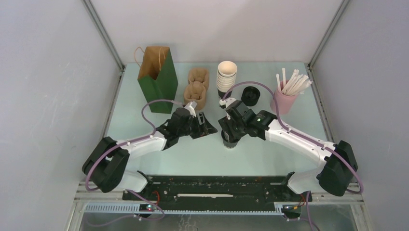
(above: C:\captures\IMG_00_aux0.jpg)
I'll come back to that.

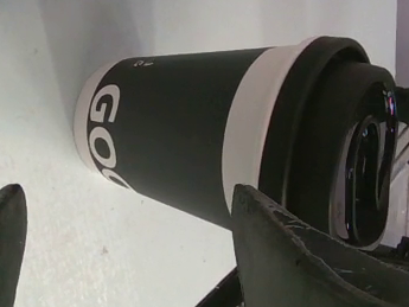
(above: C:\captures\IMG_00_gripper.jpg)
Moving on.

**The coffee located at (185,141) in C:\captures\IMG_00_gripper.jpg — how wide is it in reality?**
about 66 mm

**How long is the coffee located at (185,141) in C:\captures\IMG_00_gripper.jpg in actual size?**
about 135 mm

